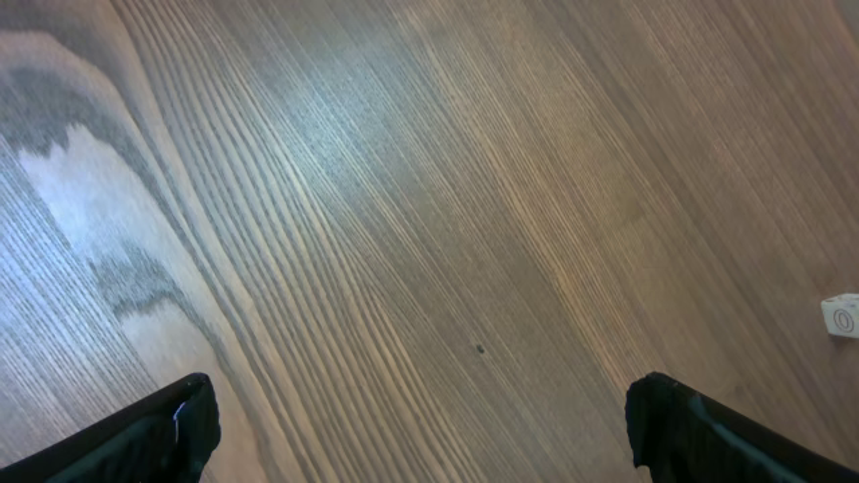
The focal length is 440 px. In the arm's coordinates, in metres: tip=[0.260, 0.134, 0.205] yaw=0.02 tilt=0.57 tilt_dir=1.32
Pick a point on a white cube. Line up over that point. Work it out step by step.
White cube: pixel (839, 307)
Where the gripper would land: (374, 316)
Offset right in the image ≈ 0.388 m
Offset up in the image ≈ 0.007 m
Image right, in the arm's axes = (cos(yaw), sin(yaw)) = (cos(0.02), sin(0.02)) = (1.000, 0.020)
Image up, in the arm's axes = (-sin(yaw), cos(yaw)) = (-0.020, 1.000)
Move = offset right · image right + offset up · image up = 0.388 · (1.000, 0.020) + 0.007 · (-0.020, 1.000) = (0.388, 0.015) m
Target = tip + move = (0.260, 0.134) + (0.388, 0.015) = (0.648, 0.149) m
Length of the move = √(0.388² + 0.015²) = 0.388 m
Lined up to begin with (within 0.02 m)? 0.388 ≥ 0.02, so no
